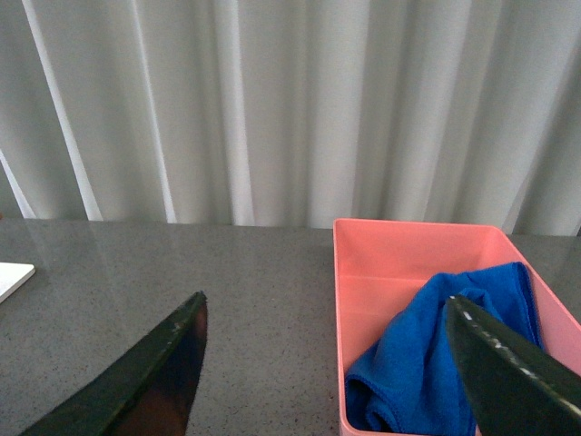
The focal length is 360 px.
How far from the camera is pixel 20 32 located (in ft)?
1.986

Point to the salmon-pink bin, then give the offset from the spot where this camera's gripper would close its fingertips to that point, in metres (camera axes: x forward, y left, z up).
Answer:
(399, 241), offset (0.451, -0.159, -0.006)

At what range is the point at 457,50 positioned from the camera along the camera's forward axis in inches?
21.10

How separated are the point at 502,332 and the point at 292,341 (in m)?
0.421

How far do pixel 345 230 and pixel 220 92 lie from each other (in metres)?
0.338

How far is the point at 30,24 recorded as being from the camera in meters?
0.564

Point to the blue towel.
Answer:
[436, 355]

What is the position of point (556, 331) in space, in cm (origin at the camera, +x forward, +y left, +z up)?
(38.5, -28.6, -11.7)

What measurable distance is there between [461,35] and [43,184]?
81.7 centimetres

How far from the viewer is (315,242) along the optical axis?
0.704 meters

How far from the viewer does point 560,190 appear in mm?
668

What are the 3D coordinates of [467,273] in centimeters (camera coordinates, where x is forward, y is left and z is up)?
(49.2, -24.2, -7.0)

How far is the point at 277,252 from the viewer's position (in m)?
0.664

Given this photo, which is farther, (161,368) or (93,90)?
(93,90)

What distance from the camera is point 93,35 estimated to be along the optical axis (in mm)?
601

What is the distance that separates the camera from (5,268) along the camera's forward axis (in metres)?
0.596

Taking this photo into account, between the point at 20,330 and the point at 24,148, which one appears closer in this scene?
the point at 20,330

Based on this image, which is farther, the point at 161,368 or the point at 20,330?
the point at 20,330

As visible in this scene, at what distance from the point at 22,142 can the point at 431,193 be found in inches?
30.75
